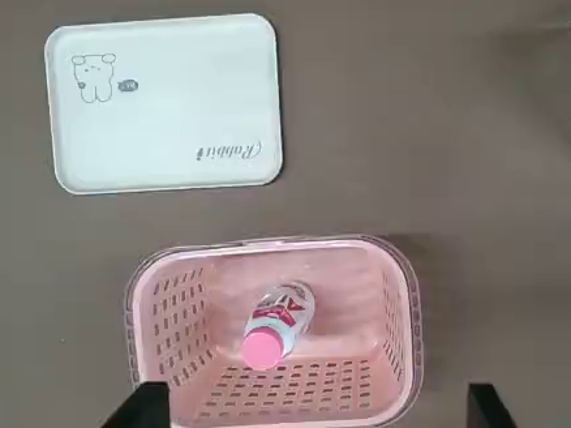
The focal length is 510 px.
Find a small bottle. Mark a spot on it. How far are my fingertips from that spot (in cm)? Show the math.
Where the fingertips would meet: at (322, 390), depth: about 15.6 cm
Small bottle: at (282, 317), depth: about 51.4 cm
Forward = object depth - fingertip depth = 51.4 - 15.6 = 35.8 cm
Right of the fingertips: about -5.9 cm
Down from the fingertips: about 4.2 cm
Distance = sqrt(forward^2 + right^2 + down^2) = sqrt(35.8^2 + (-5.9)^2 + 4.2^2) = 36.5 cm
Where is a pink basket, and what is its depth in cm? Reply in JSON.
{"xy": [351, 375], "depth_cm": 62.4}
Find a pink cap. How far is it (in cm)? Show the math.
Pixel: (261, 350)
Edges: (241, 349), (282, 349)
Span in pixels = 282 - 241 = 41 px
Physical span: about 3.8 cm
Distance from the camera = focal length * physical span / span in pixels = 510 * 3.8 / 41 = 47.3 cm
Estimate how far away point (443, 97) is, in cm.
66.0
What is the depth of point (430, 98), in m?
0.661
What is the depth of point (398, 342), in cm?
55.4
